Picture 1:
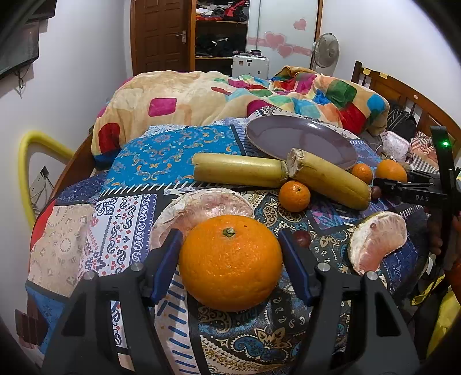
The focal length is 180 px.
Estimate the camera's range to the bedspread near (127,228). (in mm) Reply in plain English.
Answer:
About 154 millimeters.
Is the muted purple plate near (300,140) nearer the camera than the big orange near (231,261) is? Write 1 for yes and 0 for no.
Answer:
0
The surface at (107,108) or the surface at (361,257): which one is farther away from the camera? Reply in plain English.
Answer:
The surface at (107,108) is deeper.
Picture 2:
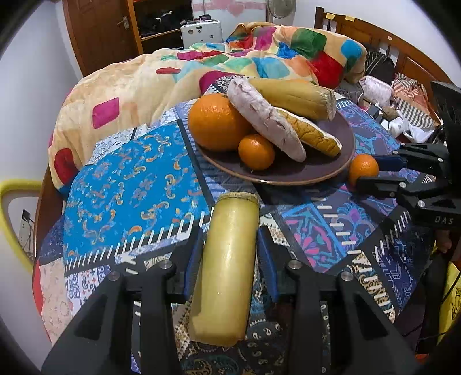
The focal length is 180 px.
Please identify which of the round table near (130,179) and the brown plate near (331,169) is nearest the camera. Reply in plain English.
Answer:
The nearer one is the brown plate.
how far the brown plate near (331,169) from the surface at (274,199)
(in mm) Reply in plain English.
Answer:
Somewhere around 61 millimeters.
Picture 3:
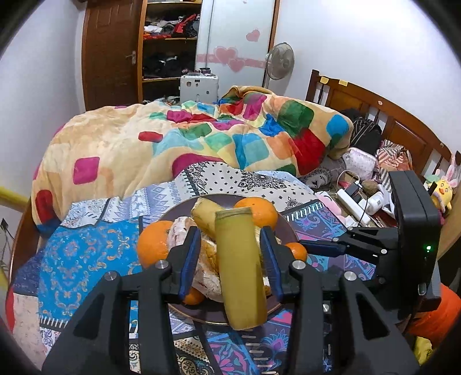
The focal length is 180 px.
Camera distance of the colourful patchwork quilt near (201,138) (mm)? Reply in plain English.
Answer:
I'd estimate 553 millimeters.
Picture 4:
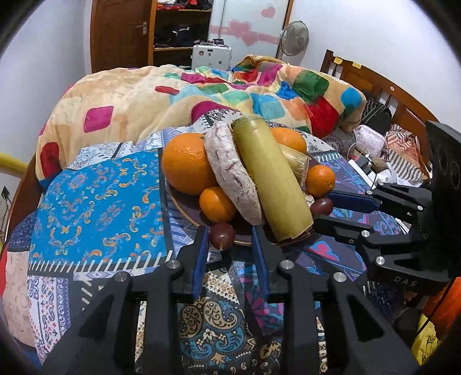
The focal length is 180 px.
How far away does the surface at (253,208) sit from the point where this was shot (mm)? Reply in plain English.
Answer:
It's roughly 133 millimeters from the lens.
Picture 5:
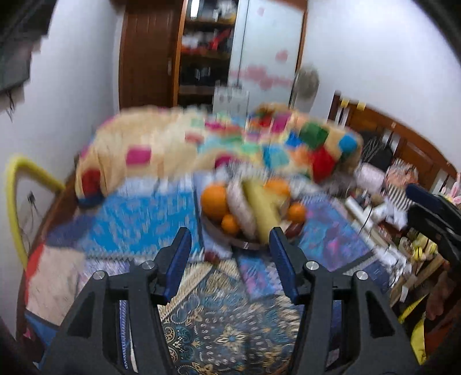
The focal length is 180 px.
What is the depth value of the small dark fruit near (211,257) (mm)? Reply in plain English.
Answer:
Estimated at 247 millimeters.
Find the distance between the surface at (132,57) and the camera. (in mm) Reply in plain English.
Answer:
Maybe 1725 millimeters.
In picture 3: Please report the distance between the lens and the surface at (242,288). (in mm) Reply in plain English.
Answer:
That's 122 millimeters.
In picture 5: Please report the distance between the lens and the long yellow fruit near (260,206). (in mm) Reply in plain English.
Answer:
Looks like 257 millimeters.
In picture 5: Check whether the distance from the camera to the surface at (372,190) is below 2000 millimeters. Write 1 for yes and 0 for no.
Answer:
1
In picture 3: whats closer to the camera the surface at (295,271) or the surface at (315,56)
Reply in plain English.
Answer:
I'd say the surface at (295,271).
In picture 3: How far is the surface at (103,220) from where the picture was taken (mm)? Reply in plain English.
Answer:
The camera is 298 millimeters from the surface at (103,220).
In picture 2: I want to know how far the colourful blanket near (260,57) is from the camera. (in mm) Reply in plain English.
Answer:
484 millimeters from the camera.
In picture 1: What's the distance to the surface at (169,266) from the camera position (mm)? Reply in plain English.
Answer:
That's 83 millimeters.
